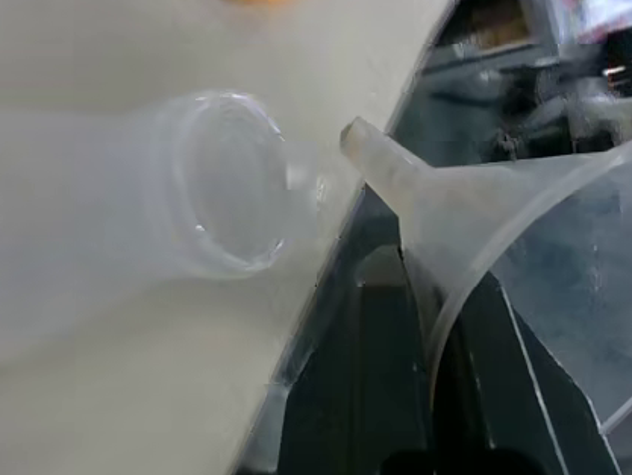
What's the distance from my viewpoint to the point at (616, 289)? 4.6 inches.
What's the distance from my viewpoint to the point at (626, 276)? 4.5 inches.
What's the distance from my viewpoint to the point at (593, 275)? 4.7 inches.
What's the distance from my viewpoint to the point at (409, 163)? 4.9 inches.
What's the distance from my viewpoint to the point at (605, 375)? 4.5 inches.
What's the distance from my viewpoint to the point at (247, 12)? 12.5 inches.
